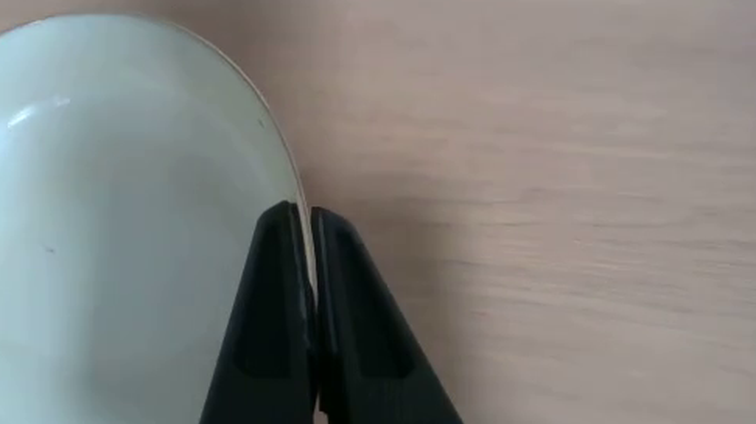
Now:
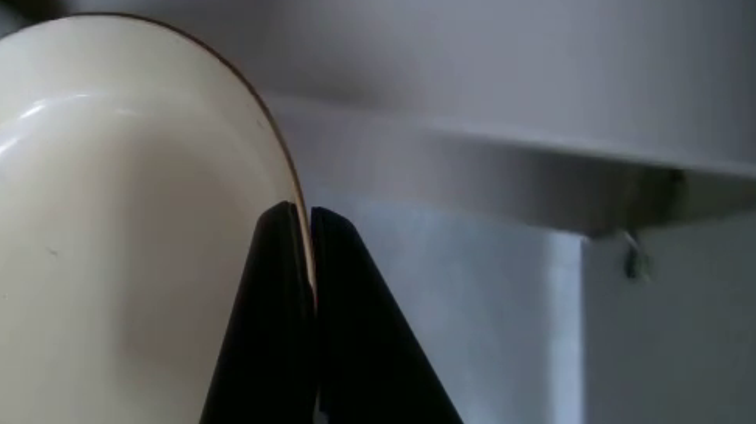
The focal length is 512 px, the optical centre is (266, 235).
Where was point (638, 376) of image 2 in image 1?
out of view
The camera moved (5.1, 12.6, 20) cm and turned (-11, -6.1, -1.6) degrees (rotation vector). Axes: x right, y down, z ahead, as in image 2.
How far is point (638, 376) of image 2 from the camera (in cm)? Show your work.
Same point in image 1: out of view, so can't triangulate
Depth ≈ 36.3 cm
